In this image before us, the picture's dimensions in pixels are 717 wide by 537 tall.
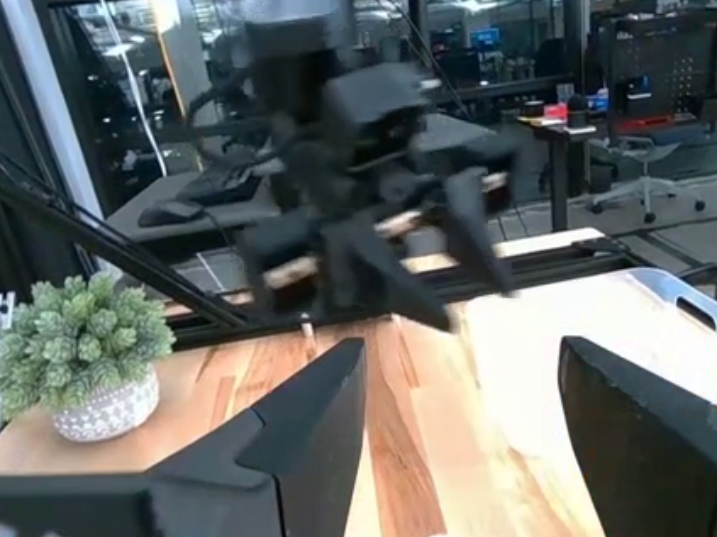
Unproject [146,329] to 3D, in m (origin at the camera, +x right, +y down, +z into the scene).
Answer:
(-0.189, 0.055, 0.518)

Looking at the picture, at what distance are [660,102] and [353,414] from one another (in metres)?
2.470

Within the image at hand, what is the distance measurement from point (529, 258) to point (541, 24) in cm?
312.2

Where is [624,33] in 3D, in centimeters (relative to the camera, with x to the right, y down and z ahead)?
(103.1, -91.5, 200.0)

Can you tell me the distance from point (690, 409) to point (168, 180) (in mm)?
1471

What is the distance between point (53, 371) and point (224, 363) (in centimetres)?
18.9

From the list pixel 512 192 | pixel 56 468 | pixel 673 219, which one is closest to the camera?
pixel 512 192

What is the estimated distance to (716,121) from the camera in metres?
2.114

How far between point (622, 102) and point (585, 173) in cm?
150.2

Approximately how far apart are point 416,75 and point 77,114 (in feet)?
11.611

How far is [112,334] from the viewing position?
504 mm

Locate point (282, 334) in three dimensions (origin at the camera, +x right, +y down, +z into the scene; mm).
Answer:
(-88, 79, 671)

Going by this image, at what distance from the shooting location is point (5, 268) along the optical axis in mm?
631

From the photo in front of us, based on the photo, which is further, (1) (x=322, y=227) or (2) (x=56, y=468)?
(2) (x=56, y=468)

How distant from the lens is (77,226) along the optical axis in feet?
2.062

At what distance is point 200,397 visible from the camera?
57.0 centimetres

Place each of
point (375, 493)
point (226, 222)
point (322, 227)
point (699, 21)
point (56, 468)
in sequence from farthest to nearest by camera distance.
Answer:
1. point (699, 21)
2. point (226, 222)
3. point (56, 468)
4. point (375, 493)
5. point (322, 227)

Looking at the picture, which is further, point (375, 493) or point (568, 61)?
point (568, 61)

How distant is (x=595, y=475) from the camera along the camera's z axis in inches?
3.32

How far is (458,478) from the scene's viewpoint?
39.6cm

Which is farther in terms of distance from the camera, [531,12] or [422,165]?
[531,12]

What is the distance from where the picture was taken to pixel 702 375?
0.447 m

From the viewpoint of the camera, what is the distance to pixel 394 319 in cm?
65.8
